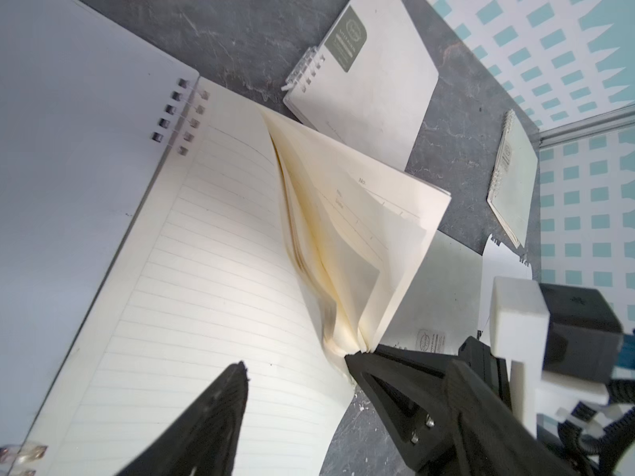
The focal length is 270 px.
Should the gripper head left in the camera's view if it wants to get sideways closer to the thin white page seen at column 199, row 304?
yes
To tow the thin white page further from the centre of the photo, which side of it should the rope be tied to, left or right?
left
